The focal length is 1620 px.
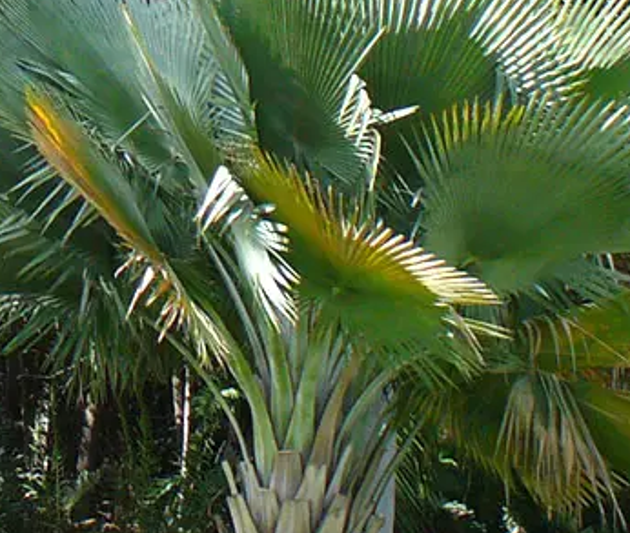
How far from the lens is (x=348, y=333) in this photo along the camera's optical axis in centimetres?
877

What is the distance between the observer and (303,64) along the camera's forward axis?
892cm

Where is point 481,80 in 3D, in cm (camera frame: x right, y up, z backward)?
(94, 105, -919)

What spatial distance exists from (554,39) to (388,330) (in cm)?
214

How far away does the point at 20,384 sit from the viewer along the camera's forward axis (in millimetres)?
18918

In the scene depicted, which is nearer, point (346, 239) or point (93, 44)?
point (346, 239)

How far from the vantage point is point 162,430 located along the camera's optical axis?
61.4ft

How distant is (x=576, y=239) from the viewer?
8.74m

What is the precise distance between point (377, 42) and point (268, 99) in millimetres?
682

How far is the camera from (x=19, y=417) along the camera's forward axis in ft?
62.6

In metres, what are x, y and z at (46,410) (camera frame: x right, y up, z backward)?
(-3.11, -1.66, -18.69)

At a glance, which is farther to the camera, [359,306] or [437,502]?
[437,502]

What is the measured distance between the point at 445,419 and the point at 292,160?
6.33 ft

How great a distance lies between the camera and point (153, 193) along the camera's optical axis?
30.5 ft

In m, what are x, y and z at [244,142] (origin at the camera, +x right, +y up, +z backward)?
(-0.37, 0.66, -8.66)

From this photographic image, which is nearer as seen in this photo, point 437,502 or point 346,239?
point 346,239

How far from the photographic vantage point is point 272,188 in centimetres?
827

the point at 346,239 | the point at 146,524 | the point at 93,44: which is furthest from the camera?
the point at 146,524

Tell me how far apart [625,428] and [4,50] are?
4.26m

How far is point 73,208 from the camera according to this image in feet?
32.7

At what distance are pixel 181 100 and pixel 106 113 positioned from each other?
706 millimetres

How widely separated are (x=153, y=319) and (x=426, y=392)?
1.74 m

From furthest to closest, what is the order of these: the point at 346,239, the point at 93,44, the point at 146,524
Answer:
the point at 146,524, the point at 93,44, the point at 346,239
